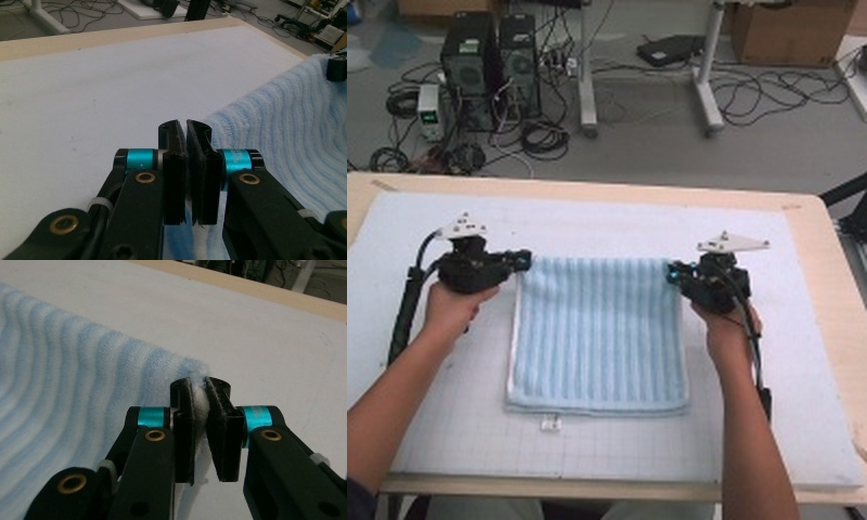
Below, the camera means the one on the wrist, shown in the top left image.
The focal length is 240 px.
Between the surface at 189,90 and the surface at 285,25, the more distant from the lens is the surface at 285,25.
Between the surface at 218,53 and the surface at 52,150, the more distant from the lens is the surface at 218,53.
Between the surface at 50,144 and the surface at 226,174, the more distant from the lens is the surface at 50,144.
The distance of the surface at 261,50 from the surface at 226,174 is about 435 mm.
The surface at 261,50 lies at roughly 453 mm from the camera.
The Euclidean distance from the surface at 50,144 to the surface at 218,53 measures 299 mm.
